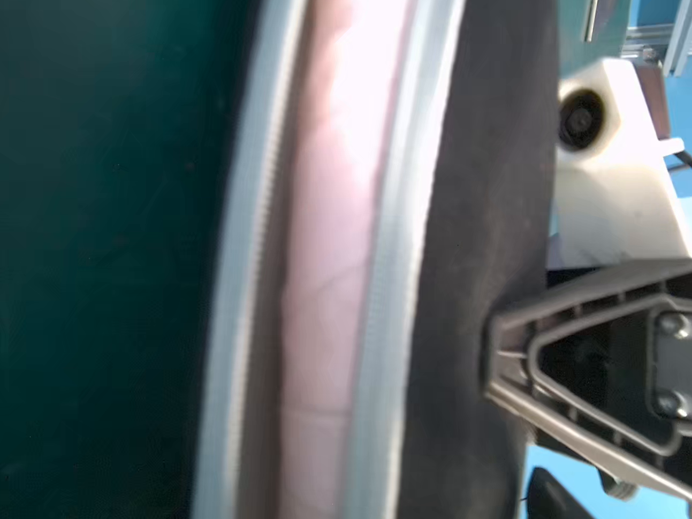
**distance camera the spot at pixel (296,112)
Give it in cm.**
roughly 5.6 cm

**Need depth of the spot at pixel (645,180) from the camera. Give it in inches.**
roughly 4.4 in

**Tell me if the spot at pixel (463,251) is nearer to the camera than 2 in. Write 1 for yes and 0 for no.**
0

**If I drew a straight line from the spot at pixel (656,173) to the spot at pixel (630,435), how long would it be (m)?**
roughly 0.079 m

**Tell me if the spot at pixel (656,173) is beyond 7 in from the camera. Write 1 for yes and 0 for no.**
0

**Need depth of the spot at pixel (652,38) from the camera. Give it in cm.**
roughly 58.1 cm

